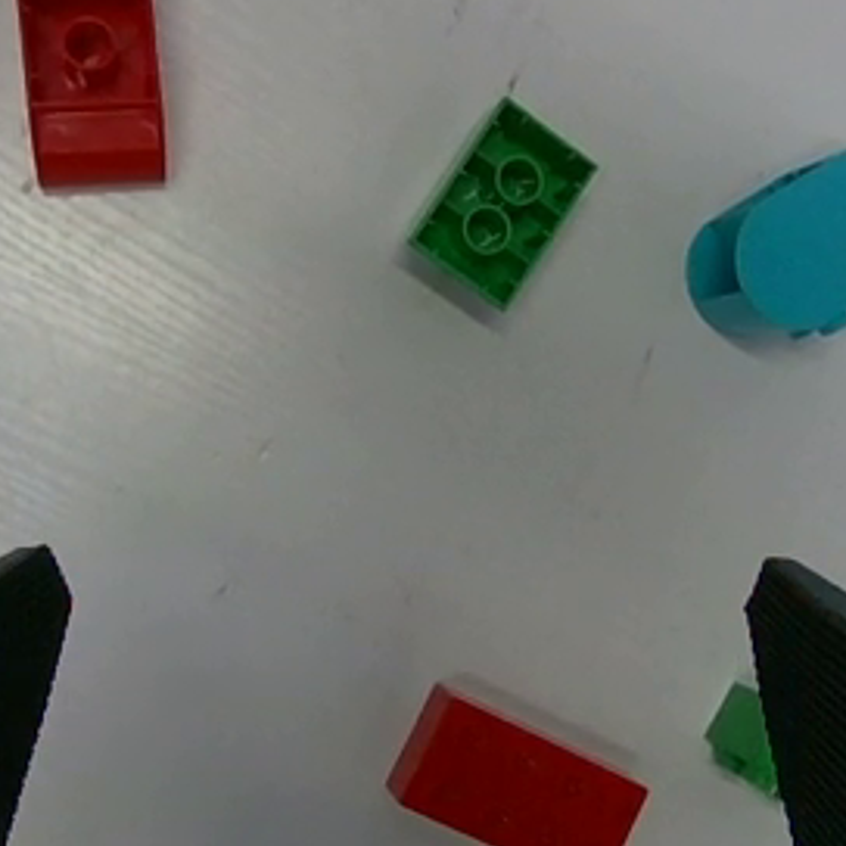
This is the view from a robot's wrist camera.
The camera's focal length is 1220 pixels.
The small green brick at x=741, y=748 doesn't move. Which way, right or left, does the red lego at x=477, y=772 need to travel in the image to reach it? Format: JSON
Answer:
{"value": "right"}
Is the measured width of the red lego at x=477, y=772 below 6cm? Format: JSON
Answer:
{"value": true}
